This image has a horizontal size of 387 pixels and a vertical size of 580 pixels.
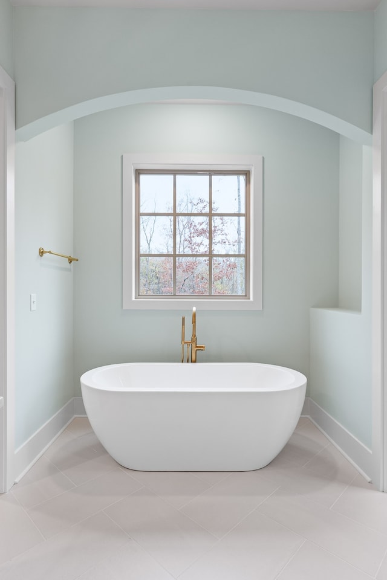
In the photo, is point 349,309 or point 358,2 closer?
point 358,2

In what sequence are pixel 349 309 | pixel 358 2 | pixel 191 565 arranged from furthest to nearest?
pixel 349 309
pixel 358 2
pixel 191 565

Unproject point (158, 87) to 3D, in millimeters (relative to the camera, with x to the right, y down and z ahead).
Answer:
(-190, -1109, 1896)

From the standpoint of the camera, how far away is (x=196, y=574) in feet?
4.32

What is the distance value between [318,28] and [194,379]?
7.79ft

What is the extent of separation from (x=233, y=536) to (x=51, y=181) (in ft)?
7.86

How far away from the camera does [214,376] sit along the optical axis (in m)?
2.69

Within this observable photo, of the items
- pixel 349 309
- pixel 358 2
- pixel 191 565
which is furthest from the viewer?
pixel 349 309

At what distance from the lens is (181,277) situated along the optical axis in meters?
3.04

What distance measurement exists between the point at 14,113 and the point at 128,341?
179 centimetres

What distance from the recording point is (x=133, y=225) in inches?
117

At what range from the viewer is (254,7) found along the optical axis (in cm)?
188

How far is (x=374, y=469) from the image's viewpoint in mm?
1916

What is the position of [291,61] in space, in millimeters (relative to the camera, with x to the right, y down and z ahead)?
(537, -1258, 1906)

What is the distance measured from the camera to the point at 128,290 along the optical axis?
2885mm

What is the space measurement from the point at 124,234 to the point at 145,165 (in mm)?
608

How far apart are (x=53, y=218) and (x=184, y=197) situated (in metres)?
1.11

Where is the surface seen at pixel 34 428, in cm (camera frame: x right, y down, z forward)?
(-101, 88, 221)

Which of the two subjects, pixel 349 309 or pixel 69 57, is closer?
pixel 69 57

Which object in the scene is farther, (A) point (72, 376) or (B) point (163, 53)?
(A) point (72, 376)

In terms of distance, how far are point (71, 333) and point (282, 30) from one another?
2.54 m

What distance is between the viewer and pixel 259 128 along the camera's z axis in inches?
114

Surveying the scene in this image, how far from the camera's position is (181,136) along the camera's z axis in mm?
2887
